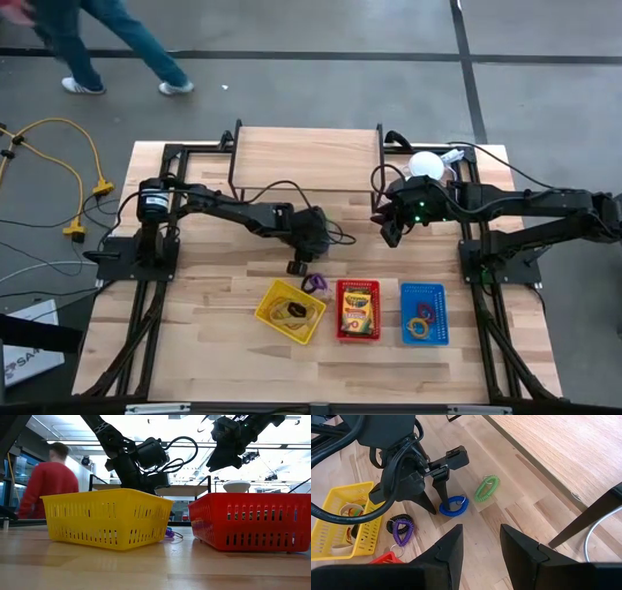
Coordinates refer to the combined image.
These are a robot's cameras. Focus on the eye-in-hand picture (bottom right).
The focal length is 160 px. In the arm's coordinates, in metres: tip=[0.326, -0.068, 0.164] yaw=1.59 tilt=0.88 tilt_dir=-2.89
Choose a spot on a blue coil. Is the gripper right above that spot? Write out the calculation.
Blue coil: at (452, 506)
Spot straight below the gripper: (504, 562)
Offset right in the image ≈ -0.094 m
Offset up in the image ≈ 0.110 m
Image right, in the arm's axes = (cos(yaw), sin(yaw)) = (cos(1.59), sin(1.59)) = (-0.019, 1.000)
Image up, in the arm's axes = (-sin(yaw), cos(yaw)) = (-1.000, -0.019)
Move = offset right * image right + offset up * image up = -0.094 * (-0.019, 1.000) + 0.110 * (-1.000, -0.019) = (-0.108, -0.096) m
Target = tip + move = (0.326, -0.068) + (-0.108, -0.096) = (0.218, -0.164) m
Distance to move = sqrt((-0.108)^2 + (-0.096)^2) = 0.144 m
Lined up (within 0.02 m)? 0.144 >= 0.02, so no
